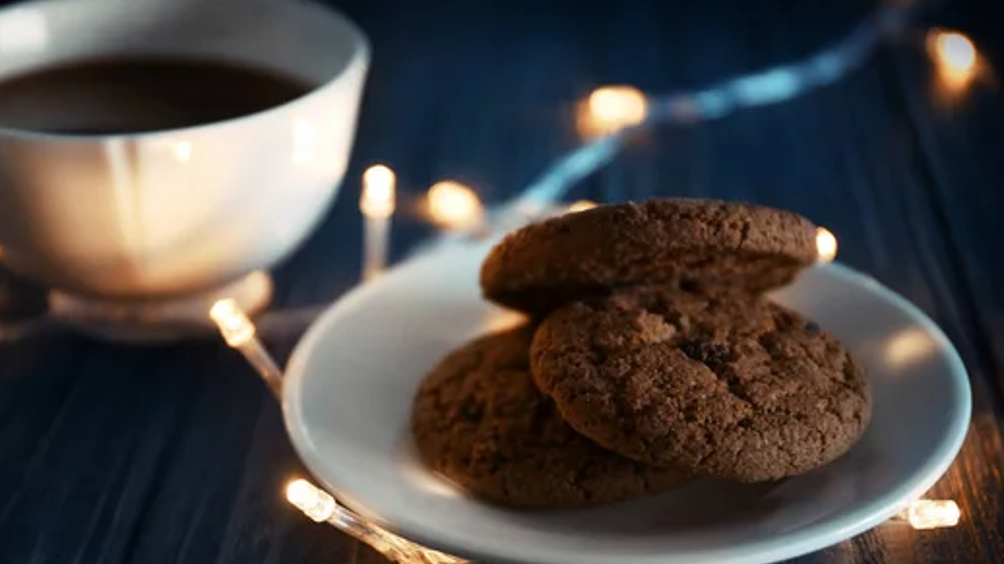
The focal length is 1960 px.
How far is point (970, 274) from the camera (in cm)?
52.3
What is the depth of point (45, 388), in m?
0.49
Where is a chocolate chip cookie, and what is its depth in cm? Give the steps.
Position in the image: (702, 380)
Edges: (532, 349), (869, 411)
Span in the image = sqrt((869 - 532)**2 + (411 - 349)**2) = 343 px
Physical span ~ 7.1 cm
Distance from the camera = focal length * physical span / span in the image = 1960 * 7.1 / 343 = 40.6 cm
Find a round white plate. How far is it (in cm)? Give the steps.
Position in the image: (646, 530)
Edges: (285, 419), (954, 454)
Span in the image = sqrt((954 - 285)**2 + (454 - 419)**2) = 670 px
Physical span ~ 14.1 cm
Distance from the camera = focal length * physical span / span in the image = 1960 * 14.1 / 670 = 41.2 cm
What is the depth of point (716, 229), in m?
0.40
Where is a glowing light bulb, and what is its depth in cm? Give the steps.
Position in the image: (247, 342)
Edges: (218, 301), (280, 398)
Span in the image = sqrt((280 - 218)**2 + (398 - 301)**2) = 115 px
Physical span ~ 2.7 cm
Distance from the camera = focal length * physical span / span in the image = 1960 * 2.7 / 115 = 46.0 cm
